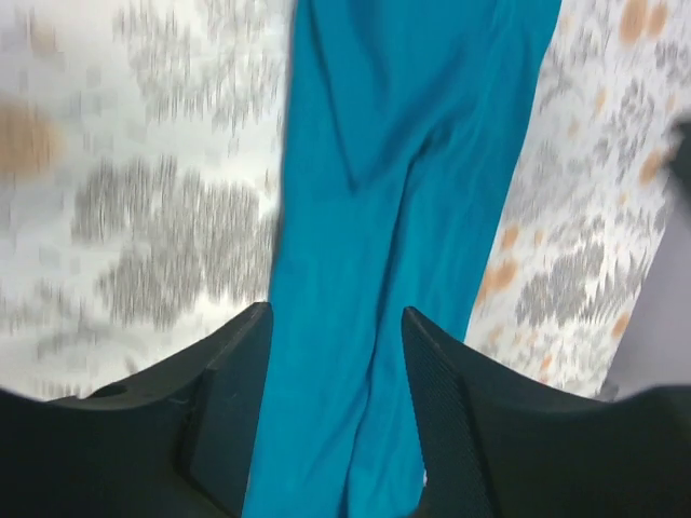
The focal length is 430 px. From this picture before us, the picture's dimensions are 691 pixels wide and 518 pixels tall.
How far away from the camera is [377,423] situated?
35.7 cm

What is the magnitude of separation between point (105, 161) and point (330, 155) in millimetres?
115

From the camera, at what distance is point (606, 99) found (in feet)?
1.24

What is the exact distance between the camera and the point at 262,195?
234mm

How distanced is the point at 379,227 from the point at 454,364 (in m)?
0.20

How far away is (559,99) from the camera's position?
34.1 centimetres

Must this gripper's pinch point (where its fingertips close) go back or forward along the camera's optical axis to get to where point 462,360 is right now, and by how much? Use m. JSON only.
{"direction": "back", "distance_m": 0.056}

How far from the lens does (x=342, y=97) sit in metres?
0.23

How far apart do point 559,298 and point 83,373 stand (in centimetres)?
45.5

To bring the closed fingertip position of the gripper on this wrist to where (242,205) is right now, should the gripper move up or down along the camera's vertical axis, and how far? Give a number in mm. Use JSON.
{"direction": "up", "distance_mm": 49}

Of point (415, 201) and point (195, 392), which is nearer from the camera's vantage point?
point (195, 392)

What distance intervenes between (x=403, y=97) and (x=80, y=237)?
190mm

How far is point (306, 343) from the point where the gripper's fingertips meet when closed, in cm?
14.5

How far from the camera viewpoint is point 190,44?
0.19 m

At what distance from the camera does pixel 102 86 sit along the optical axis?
177mm

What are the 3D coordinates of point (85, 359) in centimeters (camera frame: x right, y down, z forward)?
(-12.9, 5.0, 21.5)

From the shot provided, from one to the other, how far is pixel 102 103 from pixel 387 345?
0.24 m

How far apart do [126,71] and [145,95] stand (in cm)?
1.1

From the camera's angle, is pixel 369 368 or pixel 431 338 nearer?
pixel 431 338

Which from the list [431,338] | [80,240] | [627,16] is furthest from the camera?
[627,16]

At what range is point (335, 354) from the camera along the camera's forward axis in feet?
1.00

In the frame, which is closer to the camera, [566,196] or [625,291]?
[566,196]

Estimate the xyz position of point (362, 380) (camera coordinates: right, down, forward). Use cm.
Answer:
(2.0, 9.1, 33.0)

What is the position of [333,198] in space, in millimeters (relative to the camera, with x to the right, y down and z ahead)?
(-2, -39, 254)

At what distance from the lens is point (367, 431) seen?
0.35 meters

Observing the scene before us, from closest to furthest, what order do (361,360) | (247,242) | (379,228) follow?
(247,242) < (379,228) < (361,360)

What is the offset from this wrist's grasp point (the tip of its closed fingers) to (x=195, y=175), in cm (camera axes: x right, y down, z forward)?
(-6.9, -6.2, 6.2)
